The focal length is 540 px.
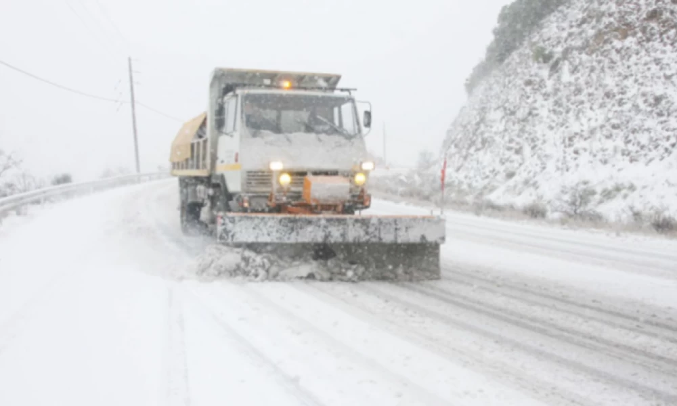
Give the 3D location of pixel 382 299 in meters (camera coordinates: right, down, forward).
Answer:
(0.44, 0.98, 5.51)

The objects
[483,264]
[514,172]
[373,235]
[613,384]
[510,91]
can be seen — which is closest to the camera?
[613,384]

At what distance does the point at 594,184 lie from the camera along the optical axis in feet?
64.6

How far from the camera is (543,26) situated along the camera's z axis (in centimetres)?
2931

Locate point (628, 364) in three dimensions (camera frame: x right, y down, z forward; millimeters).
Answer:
(1998, 1112, 3752)

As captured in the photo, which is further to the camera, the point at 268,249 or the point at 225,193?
the point at 225,193

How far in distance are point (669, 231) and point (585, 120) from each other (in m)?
11.6

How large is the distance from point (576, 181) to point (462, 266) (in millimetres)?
14861

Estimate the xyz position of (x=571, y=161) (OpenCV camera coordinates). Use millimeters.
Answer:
(9277, -1661, 21734)

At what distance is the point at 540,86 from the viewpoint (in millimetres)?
26438

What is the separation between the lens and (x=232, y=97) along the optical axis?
8094 millimetres

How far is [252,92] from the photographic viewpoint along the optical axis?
7.79 meters

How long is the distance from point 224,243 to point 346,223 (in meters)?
1.47

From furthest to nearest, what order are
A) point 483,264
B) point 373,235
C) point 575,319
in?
1. point 483,264
2. point 373,235
3. point 575,319

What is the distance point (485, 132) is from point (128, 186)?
18671 mm

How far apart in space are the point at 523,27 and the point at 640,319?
2917cm

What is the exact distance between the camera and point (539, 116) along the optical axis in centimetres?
2536

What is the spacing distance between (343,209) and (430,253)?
4.48 feet

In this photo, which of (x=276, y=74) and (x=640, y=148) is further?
(x=640, y=148)

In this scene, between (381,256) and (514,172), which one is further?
(514,172)

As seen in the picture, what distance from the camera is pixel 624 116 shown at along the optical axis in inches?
836

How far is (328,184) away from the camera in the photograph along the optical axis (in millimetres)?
7031

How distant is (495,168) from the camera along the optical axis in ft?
85.0
